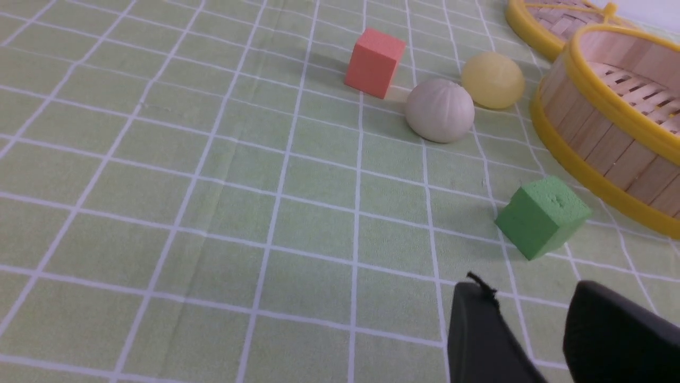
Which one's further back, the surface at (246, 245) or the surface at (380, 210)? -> The surface at (380, 210)
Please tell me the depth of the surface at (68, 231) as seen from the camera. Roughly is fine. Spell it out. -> Two hundred twenty-seven millimetres
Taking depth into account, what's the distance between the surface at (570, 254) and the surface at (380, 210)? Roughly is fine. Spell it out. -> One hundred thirty-two millimetres
